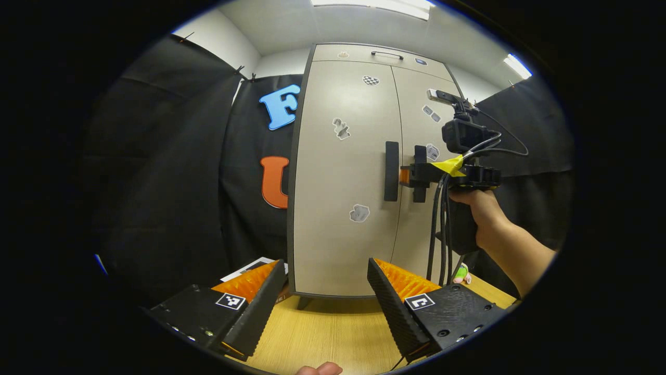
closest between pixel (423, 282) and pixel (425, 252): pixel (423, 282)
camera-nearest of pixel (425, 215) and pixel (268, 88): pixel (425, 215)
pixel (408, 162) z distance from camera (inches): 14
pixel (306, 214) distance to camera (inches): 15
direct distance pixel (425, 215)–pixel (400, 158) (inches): 7
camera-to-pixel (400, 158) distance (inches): 14
